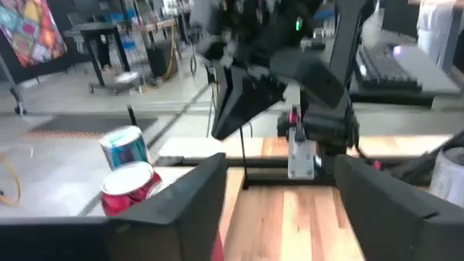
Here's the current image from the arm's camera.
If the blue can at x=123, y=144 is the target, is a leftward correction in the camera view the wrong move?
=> no
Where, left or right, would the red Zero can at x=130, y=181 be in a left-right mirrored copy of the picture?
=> right
